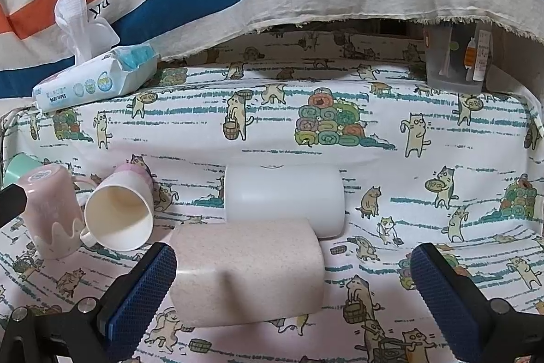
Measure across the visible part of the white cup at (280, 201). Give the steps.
True span: about 11.1 cm
Edge pixels: (224, 201), (345, 201)
Apparent span = 345 - 224 = 121 px
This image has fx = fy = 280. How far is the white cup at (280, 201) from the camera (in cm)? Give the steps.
Distance from the camera = focal length * true span / apparent span = 280 * 11.1 / 121 = 25.7 cm
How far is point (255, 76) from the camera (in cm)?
37.1
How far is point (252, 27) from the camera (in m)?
0.265
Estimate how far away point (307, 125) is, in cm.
29.9
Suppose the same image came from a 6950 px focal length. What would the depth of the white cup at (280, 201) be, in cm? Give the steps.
Distance from the camera = focal length * true span / apparent span = 6950 * 11.1 / 121 = 637.6 cm
